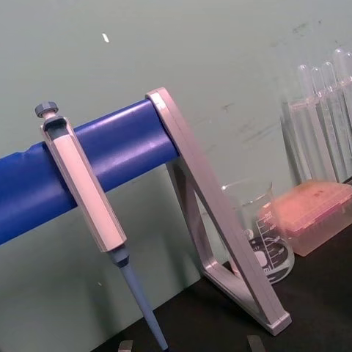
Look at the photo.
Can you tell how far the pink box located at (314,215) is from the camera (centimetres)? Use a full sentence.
The distance from the camera to the pink box located at (314,215) is 41.0cm.
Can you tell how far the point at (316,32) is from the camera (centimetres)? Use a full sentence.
The distance from the camera to the point at (316,32) is 52.5cm.
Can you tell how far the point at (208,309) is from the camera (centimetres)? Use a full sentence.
The distance from the camera to the point at (208,309) is 39.7cm.
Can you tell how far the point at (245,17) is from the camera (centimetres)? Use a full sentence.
The distance from the camera to the point at (245,17) is 47.0cm.
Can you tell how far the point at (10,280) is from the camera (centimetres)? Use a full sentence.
The distance from the camera to the point at (10,280) is 38.2cm.
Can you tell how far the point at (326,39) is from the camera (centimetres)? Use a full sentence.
The distance from the camera to the point at (326,39) is 53.6cm.
